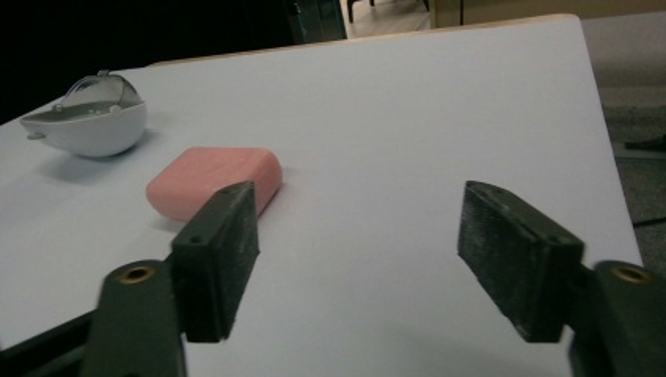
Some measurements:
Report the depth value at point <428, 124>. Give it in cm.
23.9 centimeters

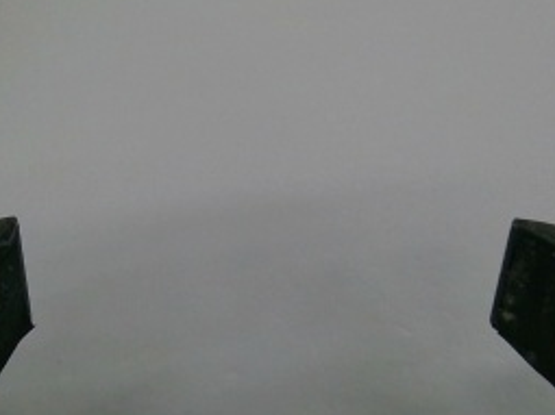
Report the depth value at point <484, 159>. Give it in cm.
20.2 centimeters

